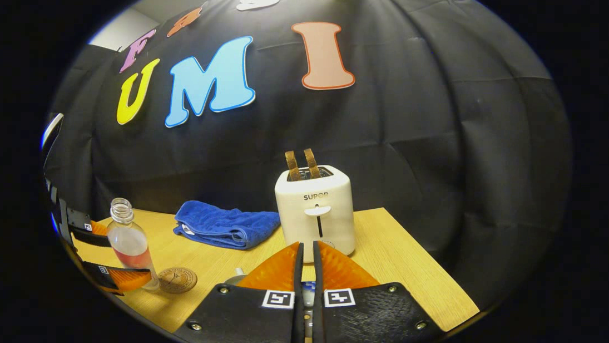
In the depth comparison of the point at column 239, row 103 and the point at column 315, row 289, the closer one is the point at column 315, row 289.
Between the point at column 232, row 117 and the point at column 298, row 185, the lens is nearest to the point at column 298, row 185.
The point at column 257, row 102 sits 0.442 m from the camera.
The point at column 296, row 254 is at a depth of 0.115 m.
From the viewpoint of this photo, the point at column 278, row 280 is 0.079 m away.
